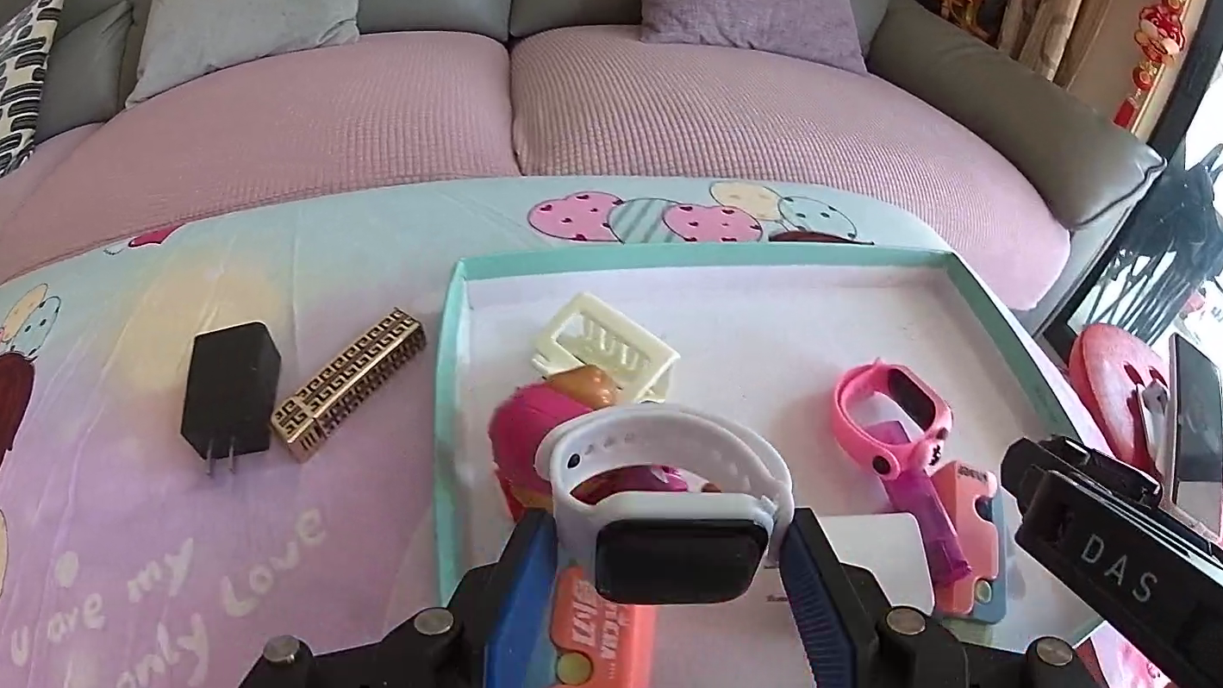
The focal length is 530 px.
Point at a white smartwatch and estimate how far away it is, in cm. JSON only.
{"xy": [648, 546], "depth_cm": 10.4}
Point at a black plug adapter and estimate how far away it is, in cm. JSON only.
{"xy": [232, 378], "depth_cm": 16.6}
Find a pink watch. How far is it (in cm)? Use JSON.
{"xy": [873, 378], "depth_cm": 23.5}
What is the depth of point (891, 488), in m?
0.197
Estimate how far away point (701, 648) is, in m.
0.163
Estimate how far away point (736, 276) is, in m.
0.269
